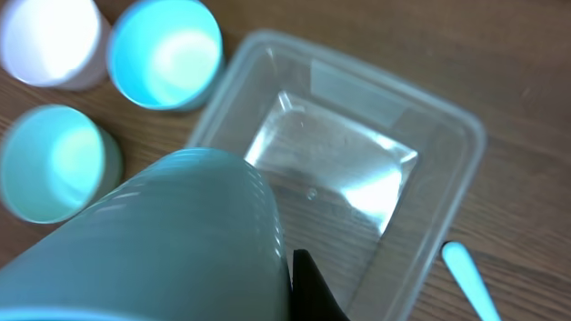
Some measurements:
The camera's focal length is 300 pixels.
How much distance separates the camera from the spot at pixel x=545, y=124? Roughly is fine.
28 cm
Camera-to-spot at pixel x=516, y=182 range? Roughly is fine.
28 cm
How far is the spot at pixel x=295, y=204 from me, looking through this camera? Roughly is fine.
30 cm
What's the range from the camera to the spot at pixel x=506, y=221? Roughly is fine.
28 cm
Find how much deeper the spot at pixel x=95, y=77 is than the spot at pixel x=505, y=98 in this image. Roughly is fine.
5 cm
